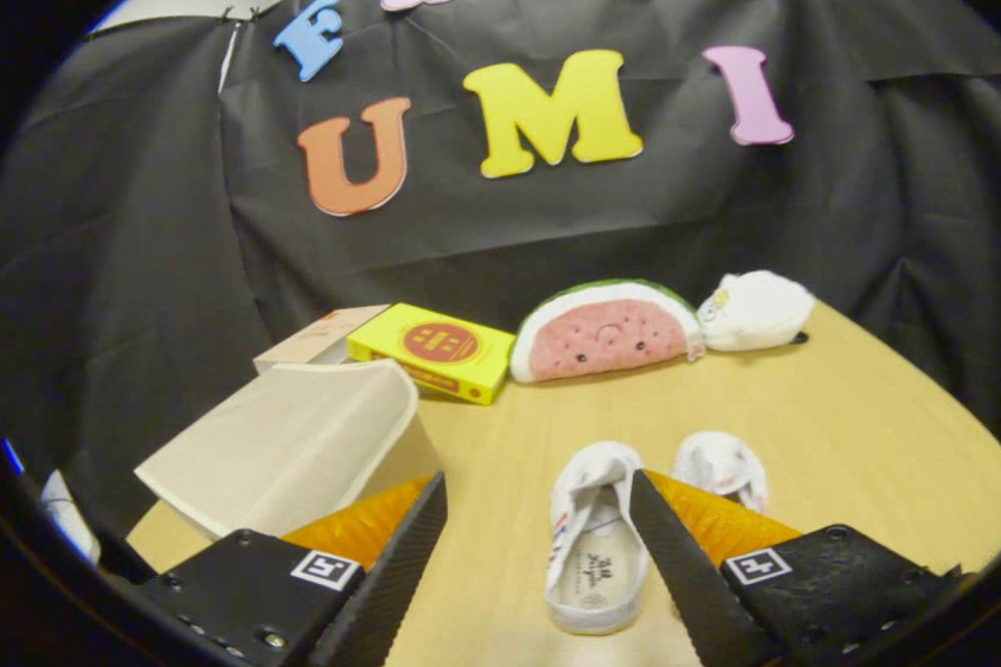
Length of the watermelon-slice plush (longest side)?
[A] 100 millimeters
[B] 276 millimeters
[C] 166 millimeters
[B] 276 millimeters
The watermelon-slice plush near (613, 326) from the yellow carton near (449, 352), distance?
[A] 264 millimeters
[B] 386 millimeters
[A] 264 millimeters
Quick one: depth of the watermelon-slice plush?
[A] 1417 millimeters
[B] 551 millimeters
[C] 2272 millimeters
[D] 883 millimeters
[B] 551 millimeters
